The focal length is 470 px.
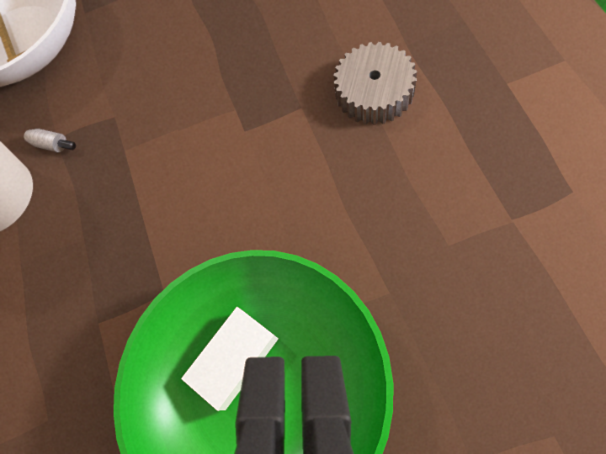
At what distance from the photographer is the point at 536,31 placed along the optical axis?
297 millimetres

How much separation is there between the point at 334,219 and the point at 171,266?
9.8cm

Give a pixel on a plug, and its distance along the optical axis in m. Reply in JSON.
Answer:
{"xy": [48, 140], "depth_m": 0.302}

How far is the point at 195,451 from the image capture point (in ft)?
0.753

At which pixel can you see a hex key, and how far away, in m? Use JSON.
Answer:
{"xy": [7, 42], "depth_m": 0.337}

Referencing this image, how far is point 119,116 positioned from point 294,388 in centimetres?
21.0

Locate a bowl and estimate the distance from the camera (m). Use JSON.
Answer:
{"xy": [282, 308], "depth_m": 0.250}

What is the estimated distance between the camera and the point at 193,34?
33.3cm

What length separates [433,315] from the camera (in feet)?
0.806

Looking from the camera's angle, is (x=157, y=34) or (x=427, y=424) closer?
(x=427, y=424)

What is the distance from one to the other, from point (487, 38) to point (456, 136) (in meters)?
0.075

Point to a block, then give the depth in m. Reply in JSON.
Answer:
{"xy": [228, 359], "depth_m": 0.231}

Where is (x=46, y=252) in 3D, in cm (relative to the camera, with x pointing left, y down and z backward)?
(15.6, 1.6, -28.8)

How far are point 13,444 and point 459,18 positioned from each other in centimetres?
36.2

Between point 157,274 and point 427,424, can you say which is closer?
point 427,424

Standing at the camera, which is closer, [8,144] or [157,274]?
[157,274]

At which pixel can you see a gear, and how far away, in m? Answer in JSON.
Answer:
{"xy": [374, 83], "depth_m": 0.280}

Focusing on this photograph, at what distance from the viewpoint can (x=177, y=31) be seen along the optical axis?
1.101 ft

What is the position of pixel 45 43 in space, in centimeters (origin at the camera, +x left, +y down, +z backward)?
(16.4, -11.7, -30.1)

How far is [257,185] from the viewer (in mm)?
285

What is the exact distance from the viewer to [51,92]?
33.1 centimetres

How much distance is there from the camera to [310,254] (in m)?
0.266
